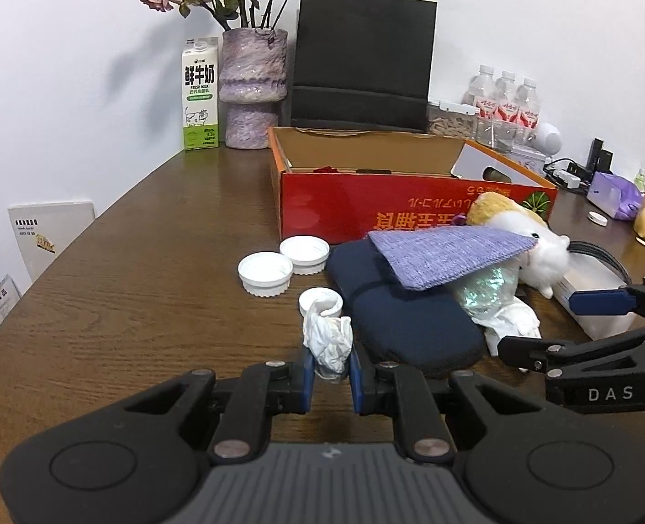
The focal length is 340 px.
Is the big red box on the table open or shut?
open
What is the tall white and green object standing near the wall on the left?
a milk carton
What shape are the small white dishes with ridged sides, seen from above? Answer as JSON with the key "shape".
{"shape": "round"}
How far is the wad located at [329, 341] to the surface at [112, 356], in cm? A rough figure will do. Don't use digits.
Fifteen centimetres.
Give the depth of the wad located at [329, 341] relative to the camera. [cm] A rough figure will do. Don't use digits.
Thirteen centimetres.
